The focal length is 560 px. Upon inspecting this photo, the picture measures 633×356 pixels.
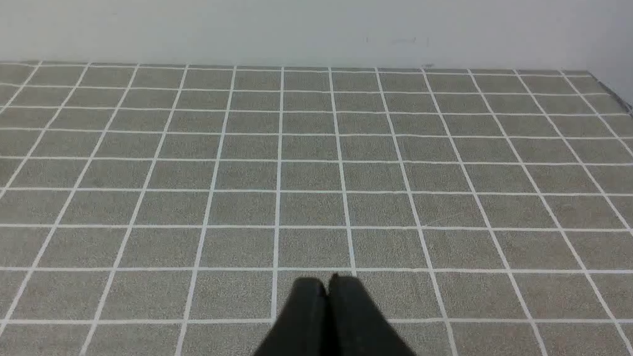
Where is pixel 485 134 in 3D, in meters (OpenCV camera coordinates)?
(0.136, -0.035, 0.458)

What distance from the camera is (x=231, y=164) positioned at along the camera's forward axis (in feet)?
1.342

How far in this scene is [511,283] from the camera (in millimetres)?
329

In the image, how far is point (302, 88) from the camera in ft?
1.664

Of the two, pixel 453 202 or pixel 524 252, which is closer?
pixel 524 252

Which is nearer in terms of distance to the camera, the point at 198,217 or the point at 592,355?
the point at 592,355

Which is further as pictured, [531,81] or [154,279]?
[531,81]

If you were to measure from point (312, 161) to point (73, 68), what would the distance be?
257 millimetres

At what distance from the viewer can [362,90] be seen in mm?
508

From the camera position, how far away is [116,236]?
1.131ft

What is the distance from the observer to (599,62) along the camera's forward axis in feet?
1.814

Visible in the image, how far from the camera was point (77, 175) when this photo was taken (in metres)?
0.391

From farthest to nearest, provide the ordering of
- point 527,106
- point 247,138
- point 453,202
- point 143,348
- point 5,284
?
point 527,106, point 247,138, point 453,202, point 5,284, point 143,348

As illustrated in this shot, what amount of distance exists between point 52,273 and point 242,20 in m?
0.290

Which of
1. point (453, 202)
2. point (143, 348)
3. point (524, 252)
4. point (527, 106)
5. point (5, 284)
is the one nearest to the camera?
point (143, 348)

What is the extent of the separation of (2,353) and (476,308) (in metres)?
0.244

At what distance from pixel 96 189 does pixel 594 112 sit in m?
0.410

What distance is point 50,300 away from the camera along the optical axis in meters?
0.304

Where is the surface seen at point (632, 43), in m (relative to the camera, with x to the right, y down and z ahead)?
(0.300, -0.128, 0.542)

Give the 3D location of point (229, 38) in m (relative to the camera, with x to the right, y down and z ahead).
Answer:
(-0.081, -0.130, 0.525)

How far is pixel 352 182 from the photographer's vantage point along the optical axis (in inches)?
15.73

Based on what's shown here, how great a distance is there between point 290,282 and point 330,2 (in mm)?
285

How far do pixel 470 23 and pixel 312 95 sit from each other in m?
0.163
